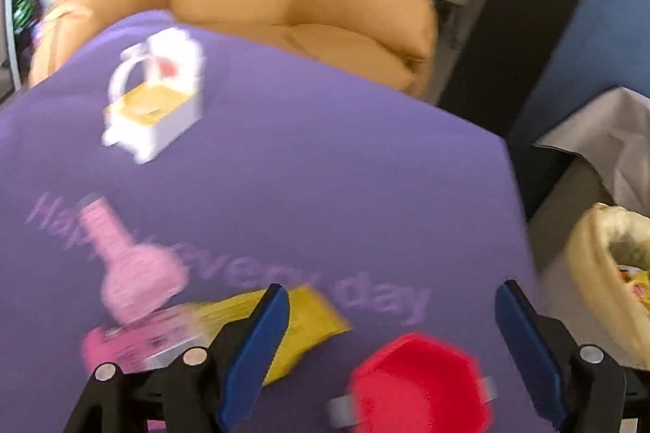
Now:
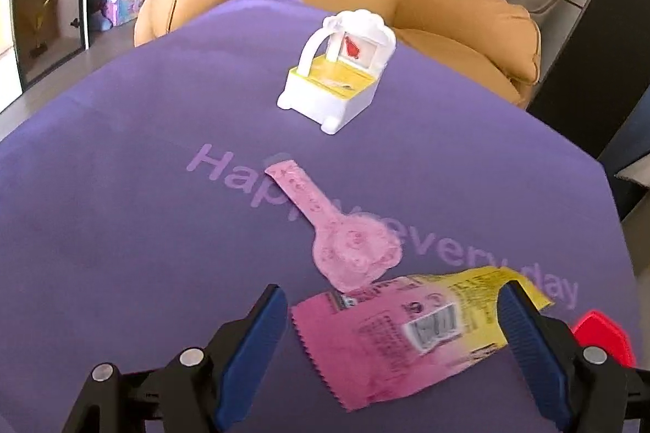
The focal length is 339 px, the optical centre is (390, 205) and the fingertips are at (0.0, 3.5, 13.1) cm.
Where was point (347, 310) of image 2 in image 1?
[108, 344]
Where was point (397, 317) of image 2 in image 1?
[140, 352]
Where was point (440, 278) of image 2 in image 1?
[210, 305]
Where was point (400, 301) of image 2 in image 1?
[148, 335]
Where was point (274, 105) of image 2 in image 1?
[100, 142]
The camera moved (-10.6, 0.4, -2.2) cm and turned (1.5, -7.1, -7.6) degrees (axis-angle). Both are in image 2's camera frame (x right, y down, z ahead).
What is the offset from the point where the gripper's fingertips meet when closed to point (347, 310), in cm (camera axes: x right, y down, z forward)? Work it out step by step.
Match in image 1: (108, 344)
Lens distortion: too large to triangulate
Depth by eye ~ 14.5 cm
Right of the camera ~ -1.9 cm
Down from the camera ~ 4.7 cm
Offset = (right, down, depth) - fingertips = (-1.9, 4.7, 14.5) - (0.0, 3.5, 13.1) = (-1.9, 1.2, 1.4) cm
Between the fingers? maybe
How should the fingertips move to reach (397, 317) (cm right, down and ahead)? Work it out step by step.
Match in image 1: (140, 352)
Lens distortion: too large to triangulate
Depth by eye ~ 14.4 cm
Right of the camera ~ 0.3 cm
Down from the camera ~ 5.0 cm
Offset = (right, down, depth) - fingertips = (0.3, 5.0, 14.4) - (0.0, 3.5, 13.1) = (0.3, 1.5, 1.3) cm
Between the fingers? no
